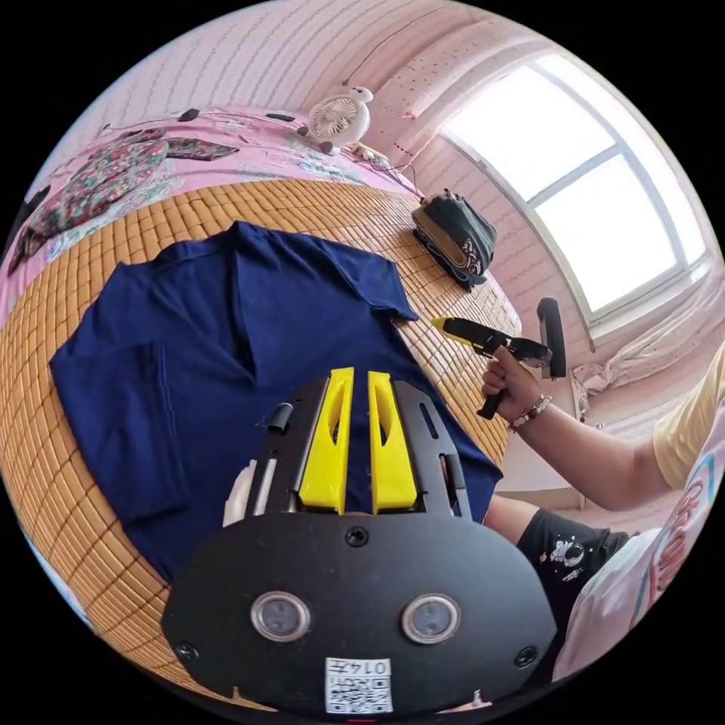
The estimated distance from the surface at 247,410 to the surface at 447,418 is 30 cm.
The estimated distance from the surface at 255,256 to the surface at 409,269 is 34 cm.
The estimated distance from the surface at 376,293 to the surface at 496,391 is 24 cm.
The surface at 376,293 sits 34 cm from the camera.
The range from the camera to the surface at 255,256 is 24 cm.
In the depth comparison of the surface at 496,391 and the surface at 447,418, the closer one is the surface at 496,391.
